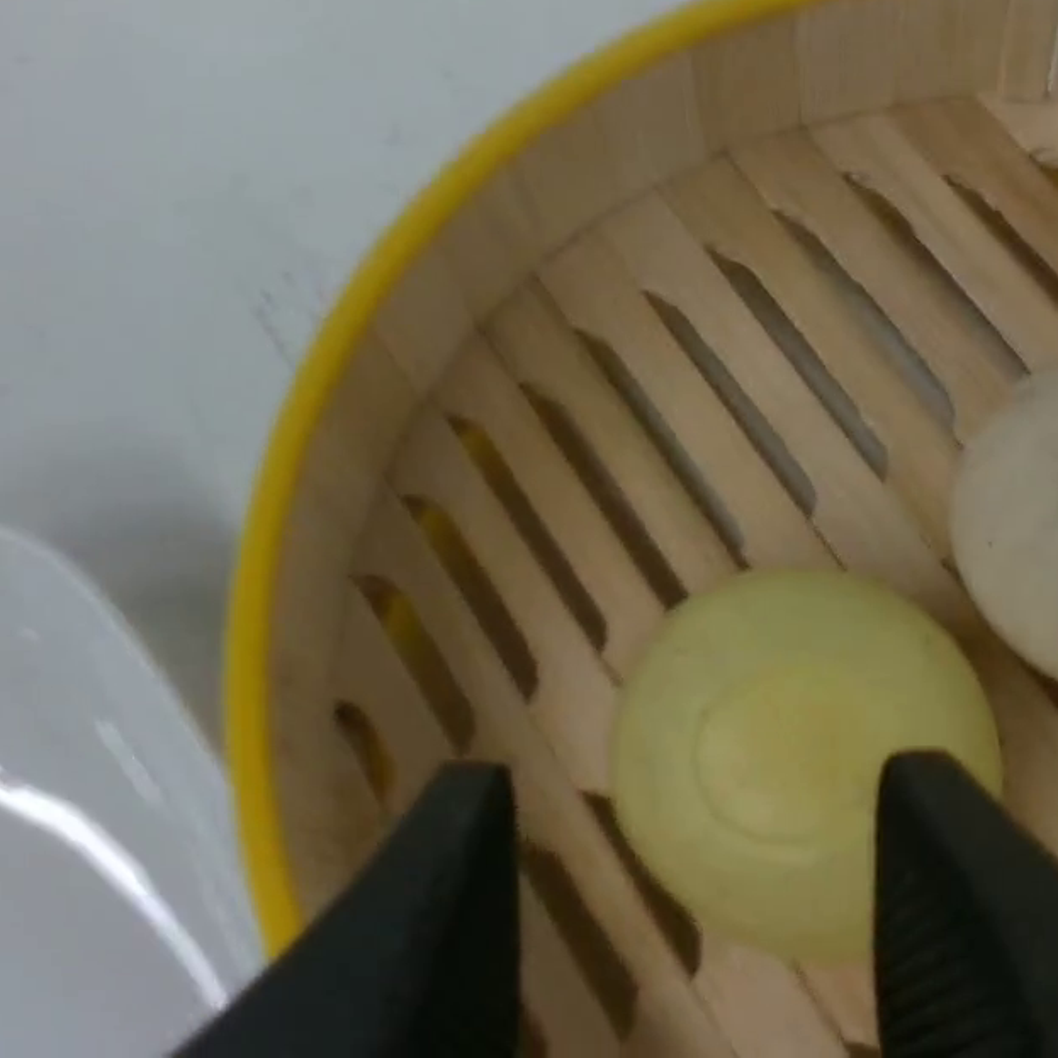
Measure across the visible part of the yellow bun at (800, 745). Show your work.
Real size ≈ 5.2 cm
Edge pixels: (678, 904), (911, 603)
Size in pixels = √((911 − 678)² + (904 − 603)²) = 381 px
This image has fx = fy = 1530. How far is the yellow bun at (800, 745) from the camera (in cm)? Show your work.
Depth = focal length × real size / size in pixels = 1530 × 5.2 / 381 = 20.9 cm
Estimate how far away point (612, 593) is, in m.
0.247
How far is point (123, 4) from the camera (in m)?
0.319
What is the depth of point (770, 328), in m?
0.259
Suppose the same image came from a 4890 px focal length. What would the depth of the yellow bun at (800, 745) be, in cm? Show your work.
Depth = focal length × real size / size in pixels = 4890 × 5.2 / 381 = 66.7 cm
